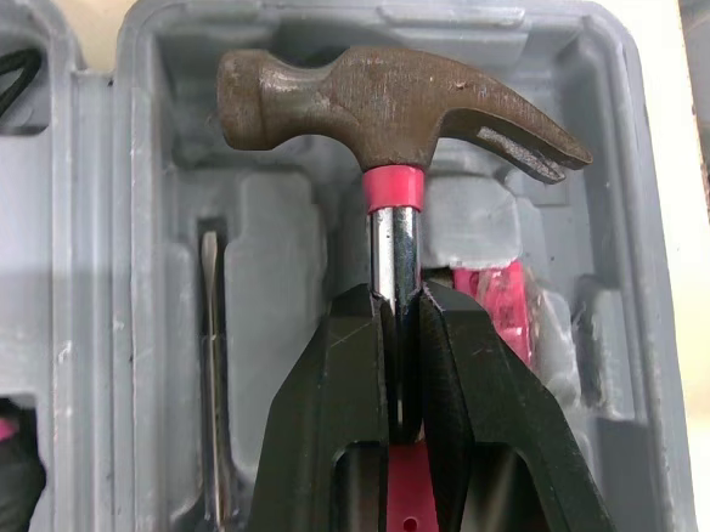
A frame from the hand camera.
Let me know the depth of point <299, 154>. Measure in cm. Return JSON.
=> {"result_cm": 10.9}
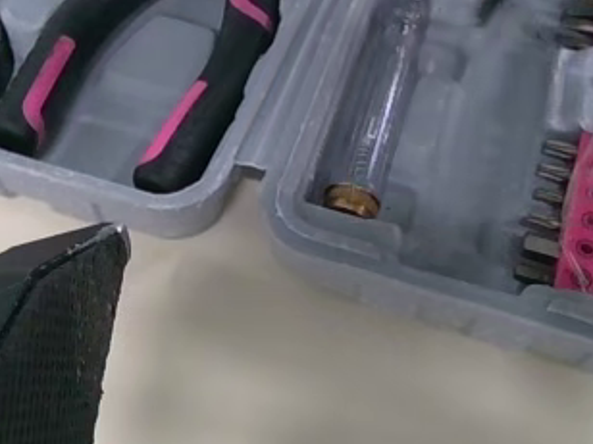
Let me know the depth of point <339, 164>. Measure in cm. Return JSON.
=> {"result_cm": 18.4}
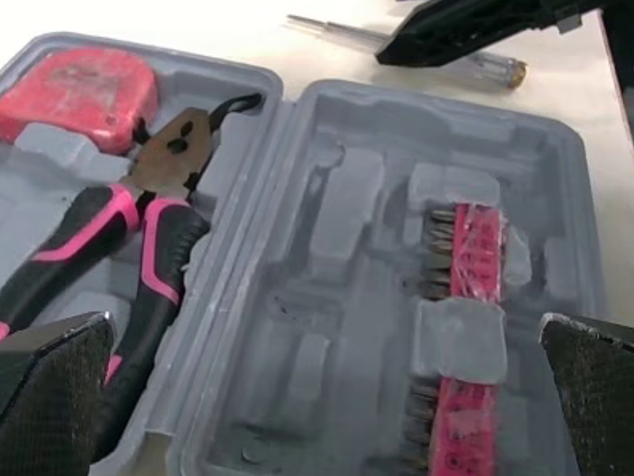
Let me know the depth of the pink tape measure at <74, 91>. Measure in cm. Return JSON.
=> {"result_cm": 26.1}
